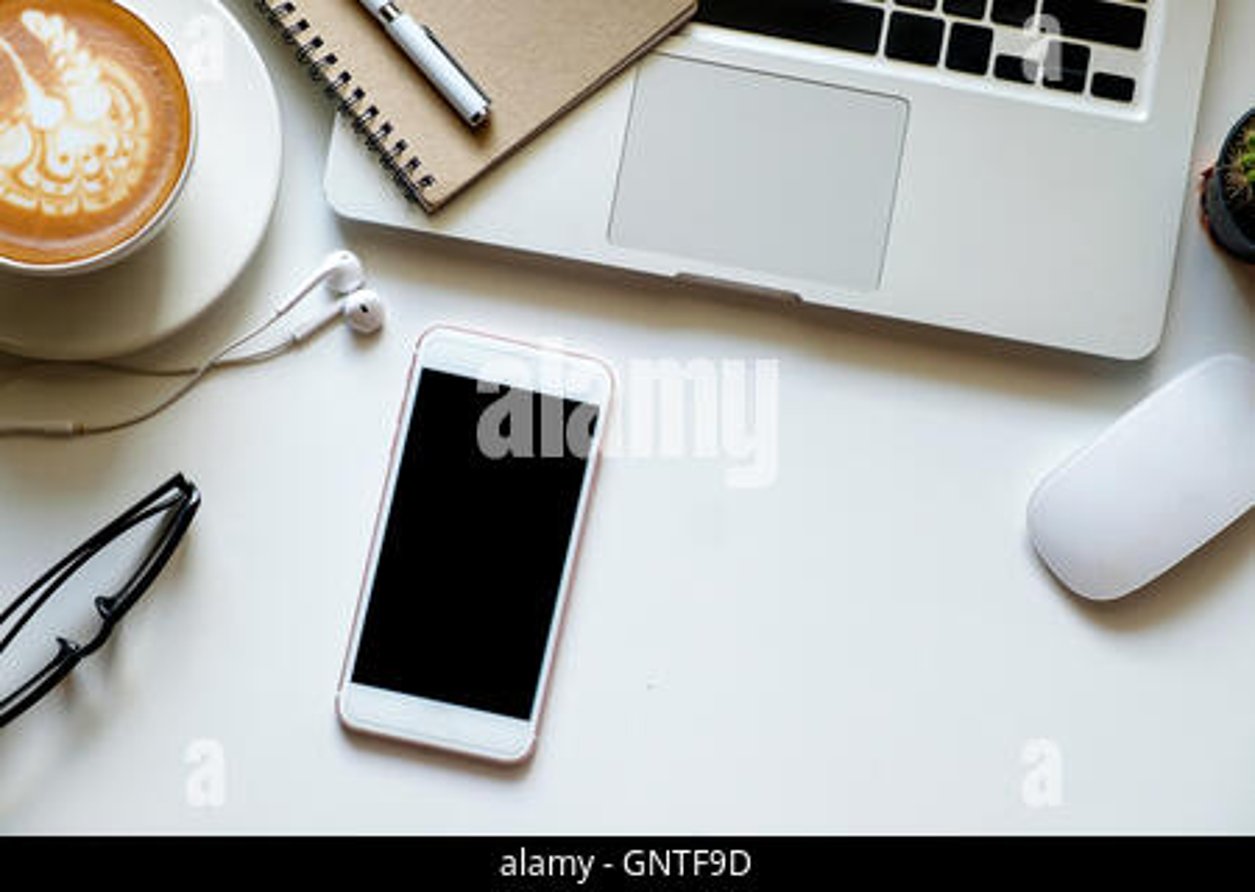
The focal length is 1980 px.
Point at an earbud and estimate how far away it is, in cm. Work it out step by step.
Pixel: (352, 313)
Endpoints: (291, 335), (386, 305)
Size in pixels = √((386 - 291)² + (335 - 305)²) = 100 px
True size ≈ 3.5 cm
Distance from the camera = focal length × true size / size in pixels = 1980 × 3.5 / 100 = 69.3 cm
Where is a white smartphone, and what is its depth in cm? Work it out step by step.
Pixel: (472, 547)
Endpoints: (428, 742), (522, 347)
Size in pixels = √((522 - 428)² + (742 - 347)²) = 406 px
True size ≈ 14.4 cm
Distance from the camera = focal length × true size / size in pixels = 1980 × 14.4 / 406 = 70.2 cm
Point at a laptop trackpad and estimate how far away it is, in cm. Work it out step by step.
Pixel: (759, 171)
Endpoints: (626, 146), (893, 196)
Size in pixels = √((893 - 626)² + (196 - 146)²) = 272 px
True size ≈ 9.5 cm
Distance from the camera = focal length × true size / size in pixels = 1980 × 9.5 / 272 = 69.2 cm
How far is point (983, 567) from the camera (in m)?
0.708
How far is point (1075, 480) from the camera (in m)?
0.690
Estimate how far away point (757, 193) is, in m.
0.685
